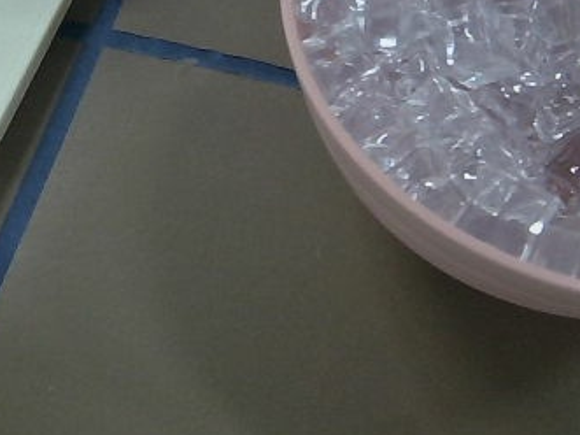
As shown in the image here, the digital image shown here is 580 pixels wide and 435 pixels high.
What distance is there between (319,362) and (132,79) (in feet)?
0.471

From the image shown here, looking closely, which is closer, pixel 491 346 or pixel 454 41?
pixel 454 41

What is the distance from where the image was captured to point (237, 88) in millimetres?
345

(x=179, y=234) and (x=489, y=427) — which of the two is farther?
(x=179, y=234)

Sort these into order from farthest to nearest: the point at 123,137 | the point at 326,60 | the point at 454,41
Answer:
the point at 123,137, the point at 454,41, the point at 326,60

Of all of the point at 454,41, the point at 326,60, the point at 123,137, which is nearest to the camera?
the point at 326,60

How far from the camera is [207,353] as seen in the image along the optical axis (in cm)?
29.9

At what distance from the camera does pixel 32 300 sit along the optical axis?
1.002ft

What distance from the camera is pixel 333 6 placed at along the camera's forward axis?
265 mm

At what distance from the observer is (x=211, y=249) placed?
1.035 ft

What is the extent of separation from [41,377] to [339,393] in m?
0.107

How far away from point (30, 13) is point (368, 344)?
0.208m

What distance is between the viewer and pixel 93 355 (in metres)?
0.298

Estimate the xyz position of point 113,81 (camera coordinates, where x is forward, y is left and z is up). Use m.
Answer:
(0.344, 0.076, 0.058)

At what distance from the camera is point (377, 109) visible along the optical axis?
0.842 feet

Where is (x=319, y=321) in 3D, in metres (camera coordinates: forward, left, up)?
(0.305, -0.011, -0.038)

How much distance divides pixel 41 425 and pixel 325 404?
100 millimetres

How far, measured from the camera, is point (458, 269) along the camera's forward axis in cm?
24.3

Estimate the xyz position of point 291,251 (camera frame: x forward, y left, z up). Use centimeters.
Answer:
(31.6, -0.1, -1.3)

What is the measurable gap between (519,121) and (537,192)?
1.19 inches

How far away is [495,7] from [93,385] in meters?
0.196

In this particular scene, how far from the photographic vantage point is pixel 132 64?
348 millimetres

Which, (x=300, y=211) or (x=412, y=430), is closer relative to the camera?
(x=412, y=430)
